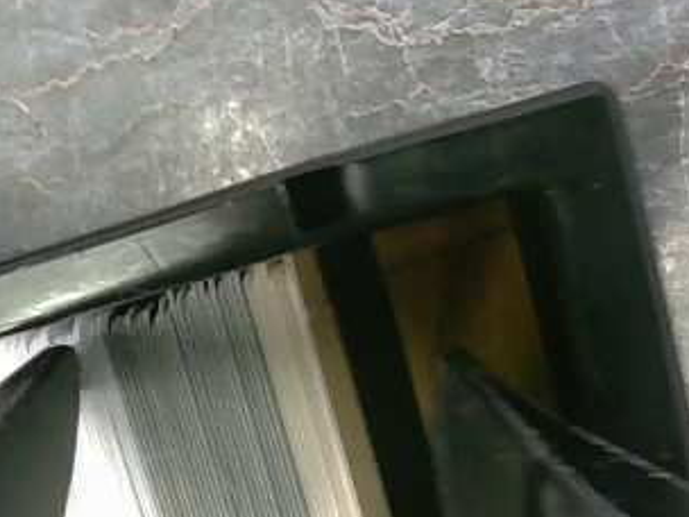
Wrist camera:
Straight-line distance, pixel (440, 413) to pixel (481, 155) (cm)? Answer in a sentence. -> As the crow flies, pixel (440, 413) to pixel (481, 155) is 5.4 cm.
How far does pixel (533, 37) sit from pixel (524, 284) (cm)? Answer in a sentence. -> The segment joining pixel (524, 284) and pixel (533, 37) has a length of 6.6 cm.
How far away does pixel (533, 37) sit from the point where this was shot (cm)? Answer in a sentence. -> The distance from the camera to pixel (533, 37) comes out to 17.4 cm.
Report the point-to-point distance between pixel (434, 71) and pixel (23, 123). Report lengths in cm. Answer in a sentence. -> The vector from pixel (434, 71) to pixel (23, 123) has a length of 9.4 cm.
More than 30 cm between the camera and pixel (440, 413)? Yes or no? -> no
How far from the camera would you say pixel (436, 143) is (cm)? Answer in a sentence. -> The depth at pixel (436, 143) is 10.3 cm.
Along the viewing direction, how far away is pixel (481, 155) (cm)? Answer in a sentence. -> The distance between the lens and pixel (481, 155) is 10.2 cm.
